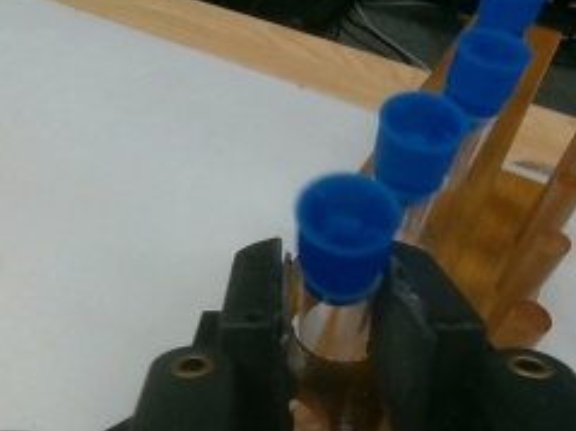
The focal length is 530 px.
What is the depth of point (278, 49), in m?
0.401
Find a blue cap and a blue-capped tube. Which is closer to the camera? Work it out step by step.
Blue cap: at (345, 208), depth ≈ 7.4 cm
Blue-capped tube: at (420, 131), depth ≈ 9.9 cm
Comparison: 7.4 < 9.9
Answer: blue cap
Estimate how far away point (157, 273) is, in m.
0.233
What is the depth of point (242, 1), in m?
1.442
